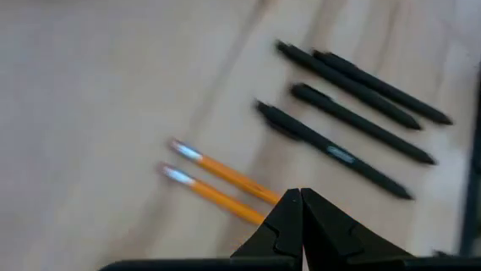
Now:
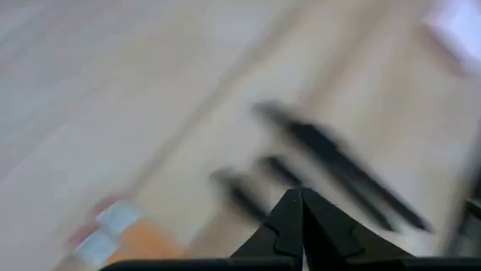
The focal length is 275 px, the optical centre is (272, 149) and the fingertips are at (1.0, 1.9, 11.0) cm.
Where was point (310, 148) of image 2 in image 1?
[321, 76]
